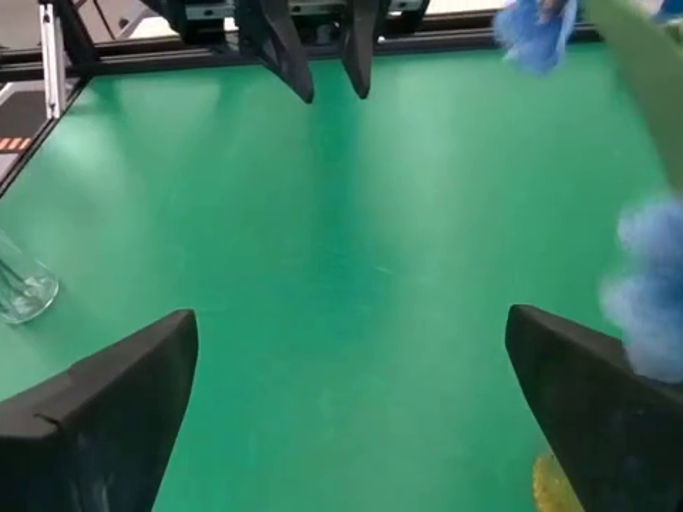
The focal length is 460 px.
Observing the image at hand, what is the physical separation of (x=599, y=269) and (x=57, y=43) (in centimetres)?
71.2

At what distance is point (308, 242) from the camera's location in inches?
17.12

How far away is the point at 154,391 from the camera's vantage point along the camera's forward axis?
0.08 meters

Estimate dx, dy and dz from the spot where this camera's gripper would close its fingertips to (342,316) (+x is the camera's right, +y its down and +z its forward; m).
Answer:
(-0.001, 0.031, 0.271)

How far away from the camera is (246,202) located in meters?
0.48

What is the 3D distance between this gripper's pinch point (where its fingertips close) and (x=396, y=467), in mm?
231

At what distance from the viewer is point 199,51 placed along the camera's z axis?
0.67 m

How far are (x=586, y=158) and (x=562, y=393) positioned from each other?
0.45 m

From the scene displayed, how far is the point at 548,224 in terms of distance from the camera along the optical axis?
1.399 ft

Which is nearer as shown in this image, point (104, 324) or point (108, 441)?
point (108, 441)

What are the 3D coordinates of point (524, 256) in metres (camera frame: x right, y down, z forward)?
(0.153, 0.000, 0.405)

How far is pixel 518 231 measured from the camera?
1.392 feet

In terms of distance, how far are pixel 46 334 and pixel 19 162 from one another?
0.29 m

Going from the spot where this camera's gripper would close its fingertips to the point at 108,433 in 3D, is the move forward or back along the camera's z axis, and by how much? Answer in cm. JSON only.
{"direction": "back", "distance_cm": 4.4}

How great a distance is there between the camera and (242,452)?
12.43 inches

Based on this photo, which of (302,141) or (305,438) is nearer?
(305,438)

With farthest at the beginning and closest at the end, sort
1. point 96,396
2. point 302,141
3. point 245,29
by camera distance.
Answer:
point 302,141 → point 245,29 → point 96,396

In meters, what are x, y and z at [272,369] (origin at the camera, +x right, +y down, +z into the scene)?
(-0.054, 0.087, 0.355)

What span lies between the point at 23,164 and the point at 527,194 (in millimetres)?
592

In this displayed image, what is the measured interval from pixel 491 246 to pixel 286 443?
0.24 m

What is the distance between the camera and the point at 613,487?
7.9 cm

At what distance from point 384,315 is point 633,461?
30.4cm

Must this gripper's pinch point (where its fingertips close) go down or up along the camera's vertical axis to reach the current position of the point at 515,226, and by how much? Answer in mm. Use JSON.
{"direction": "up", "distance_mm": 44}

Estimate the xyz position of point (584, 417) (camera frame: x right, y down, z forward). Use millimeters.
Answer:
(42, 28, 85)

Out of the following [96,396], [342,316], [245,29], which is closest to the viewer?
[96,396]

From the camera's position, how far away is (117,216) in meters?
0.48
